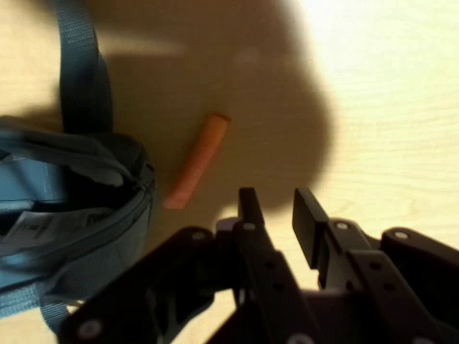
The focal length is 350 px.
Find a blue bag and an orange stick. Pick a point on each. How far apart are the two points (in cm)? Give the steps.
Blue bag: pixel (28, 199), depth ≈ 30.6 cm
Orange stick: pixel (217, 123), depth ≈ 30.8 cm
Offset in the image plane ≈ 17.8 cm
Depth offset = 30.8 - 30.6 = 0.2 cm
Straight-line distance = √(offset in the image plane² + depth offset²) = √(17.8² + 0.2²) = 17.8 cm
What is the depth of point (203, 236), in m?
0.119
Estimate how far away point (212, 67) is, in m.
0.294
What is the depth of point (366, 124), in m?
0.322
